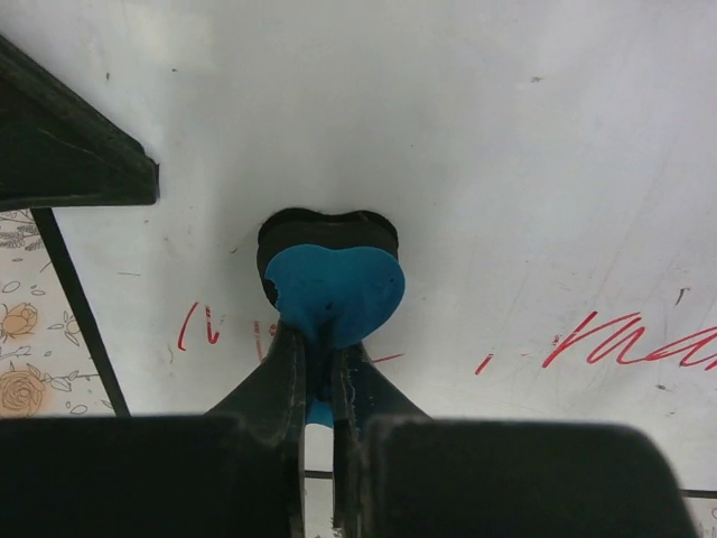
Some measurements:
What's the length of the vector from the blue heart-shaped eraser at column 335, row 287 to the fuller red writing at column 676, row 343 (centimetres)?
Close to 12.1 cm.
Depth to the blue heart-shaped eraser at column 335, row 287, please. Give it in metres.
Roughly 0.118 m.
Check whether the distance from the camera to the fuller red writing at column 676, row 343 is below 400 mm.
Yes.
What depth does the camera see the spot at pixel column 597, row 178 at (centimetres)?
Looks like 12.6 cm.
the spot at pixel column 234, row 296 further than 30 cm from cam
No.
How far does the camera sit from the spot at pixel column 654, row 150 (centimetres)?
Estimated at 12.2 cm.
